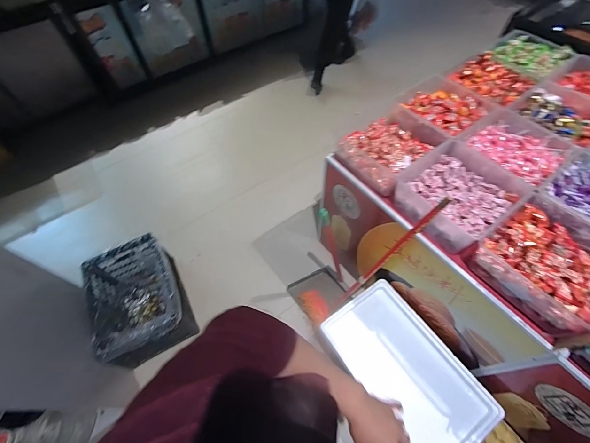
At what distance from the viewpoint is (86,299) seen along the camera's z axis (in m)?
1.171

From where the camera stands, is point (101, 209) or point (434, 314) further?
point (101, 209)

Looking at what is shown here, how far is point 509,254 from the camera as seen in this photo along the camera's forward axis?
2.574 feet

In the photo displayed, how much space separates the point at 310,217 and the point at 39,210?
154.3 centimetres

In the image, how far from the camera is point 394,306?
1.160m

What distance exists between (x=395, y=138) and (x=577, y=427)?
1016mm

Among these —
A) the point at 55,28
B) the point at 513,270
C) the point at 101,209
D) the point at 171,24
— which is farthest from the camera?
the point at 171,24

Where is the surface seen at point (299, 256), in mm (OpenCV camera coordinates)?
(27, 200, 1643)

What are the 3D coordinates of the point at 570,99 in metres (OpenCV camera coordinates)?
(1.109, -0.489, 1.136)

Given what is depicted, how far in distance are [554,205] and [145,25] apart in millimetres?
2602

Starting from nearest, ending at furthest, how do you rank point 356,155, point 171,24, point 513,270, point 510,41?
point 513,270 < point 356,155 < point 510,41 < point 171,24

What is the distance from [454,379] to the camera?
1.019 m

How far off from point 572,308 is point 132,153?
2.225 metres

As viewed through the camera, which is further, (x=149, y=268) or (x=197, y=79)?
(x=197, y=79)

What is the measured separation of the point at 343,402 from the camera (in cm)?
42.1

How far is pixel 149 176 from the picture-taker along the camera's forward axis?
1828 mm

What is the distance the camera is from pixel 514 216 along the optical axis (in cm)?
89.5

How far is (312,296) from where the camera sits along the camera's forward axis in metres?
1.448

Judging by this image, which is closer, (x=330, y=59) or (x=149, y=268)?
(x=149, y=268)

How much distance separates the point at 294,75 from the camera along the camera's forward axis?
2.661 metres

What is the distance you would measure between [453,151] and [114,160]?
6.216 ft

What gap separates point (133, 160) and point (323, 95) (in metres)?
1.604

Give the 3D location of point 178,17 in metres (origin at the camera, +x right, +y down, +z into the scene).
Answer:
(-0.869, -1.527, 2.163)
